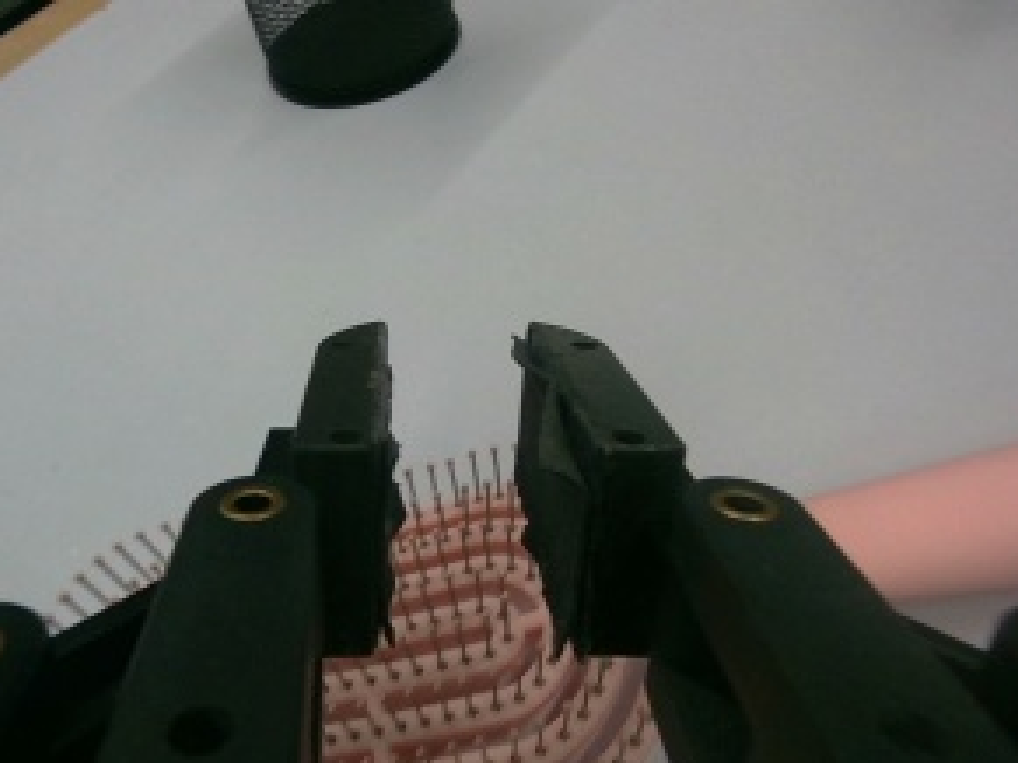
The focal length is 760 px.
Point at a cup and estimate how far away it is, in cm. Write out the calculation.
Pixel: (355, 43)
Edges: (264, 54), (449, 54)
Span in pixels = 449 - 264 = 185 px
Physical span ~ 7.7 cm
Depth = focal length * physical span / span in pixels = 760 * 7.7 / 185 = 31.6 cm
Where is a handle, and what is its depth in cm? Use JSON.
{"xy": [991, 509], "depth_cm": 14.7}
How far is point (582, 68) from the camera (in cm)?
28.9
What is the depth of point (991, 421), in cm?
17.1
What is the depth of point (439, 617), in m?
0.160
